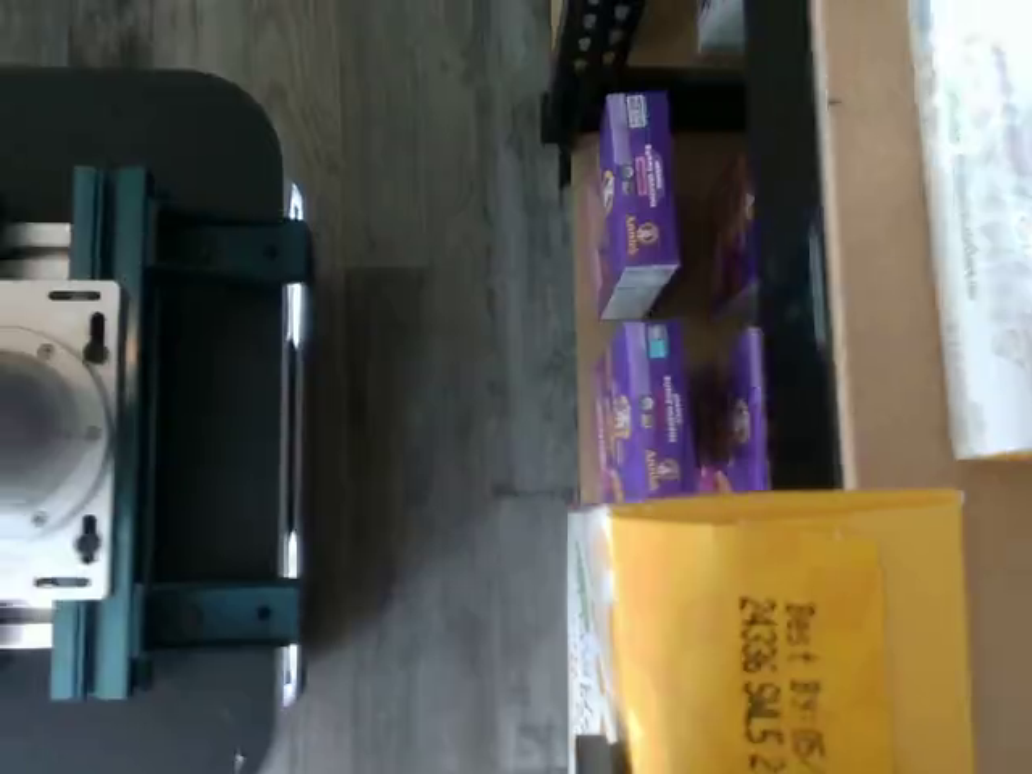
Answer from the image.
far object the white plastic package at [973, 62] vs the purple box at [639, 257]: The purple box
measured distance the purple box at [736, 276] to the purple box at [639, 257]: 0.15 m
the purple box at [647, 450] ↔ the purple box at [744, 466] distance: 0.09 m
